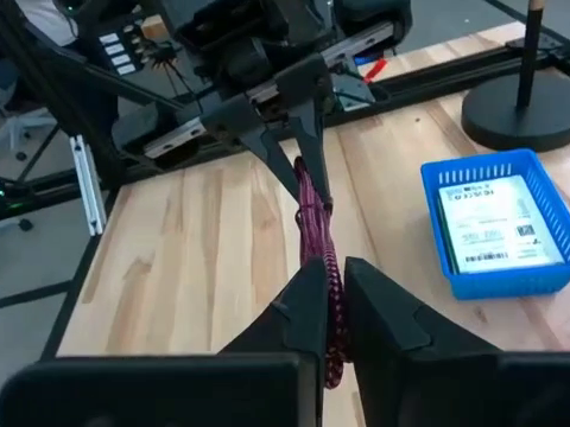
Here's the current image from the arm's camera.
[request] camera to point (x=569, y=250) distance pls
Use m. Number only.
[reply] 0.307
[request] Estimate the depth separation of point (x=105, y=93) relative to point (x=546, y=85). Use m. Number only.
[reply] 0.115
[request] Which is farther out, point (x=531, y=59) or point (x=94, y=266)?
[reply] point (x=94, y=266)
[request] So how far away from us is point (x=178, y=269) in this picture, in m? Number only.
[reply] 0.488
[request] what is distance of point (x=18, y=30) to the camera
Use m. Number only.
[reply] 0.495
